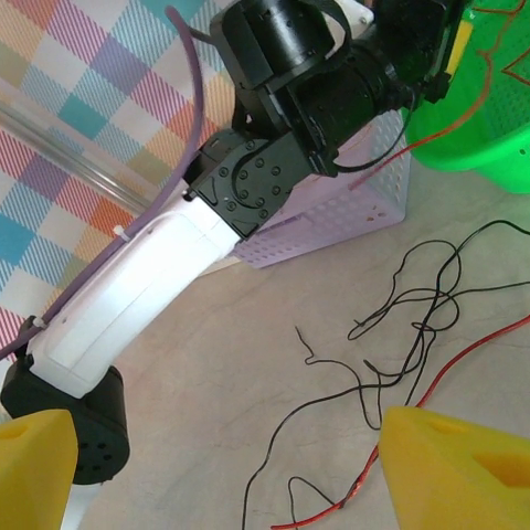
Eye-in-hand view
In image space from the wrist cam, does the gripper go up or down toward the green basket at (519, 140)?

Up

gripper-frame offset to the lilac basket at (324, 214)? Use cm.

Right by 10.9 cm, down by 8.4 cm, forward by 37.6 cm

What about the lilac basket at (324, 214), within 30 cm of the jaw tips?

Nope

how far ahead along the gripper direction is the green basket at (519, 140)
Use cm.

22.0 cm

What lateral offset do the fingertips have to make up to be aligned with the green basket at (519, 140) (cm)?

Right by 19.3 cm

